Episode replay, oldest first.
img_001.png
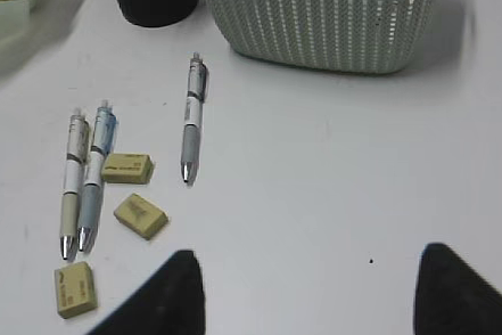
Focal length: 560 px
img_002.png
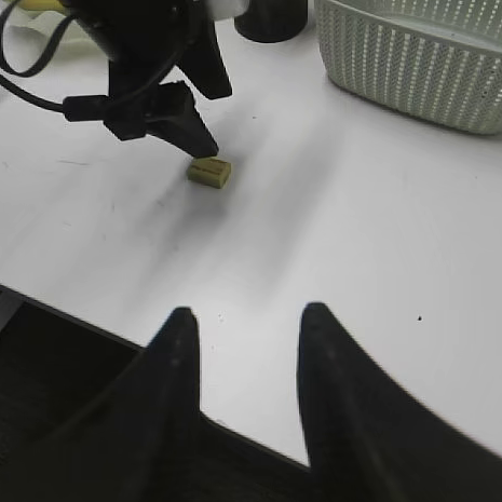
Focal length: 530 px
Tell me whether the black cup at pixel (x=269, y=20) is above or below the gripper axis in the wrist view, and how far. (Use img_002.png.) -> 0.053 m up.
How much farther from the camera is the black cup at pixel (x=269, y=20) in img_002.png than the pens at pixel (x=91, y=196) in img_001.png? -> 0.098 m.
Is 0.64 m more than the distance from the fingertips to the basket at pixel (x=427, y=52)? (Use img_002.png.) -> Yes.
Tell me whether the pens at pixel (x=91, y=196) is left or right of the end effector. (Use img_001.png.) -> Left.
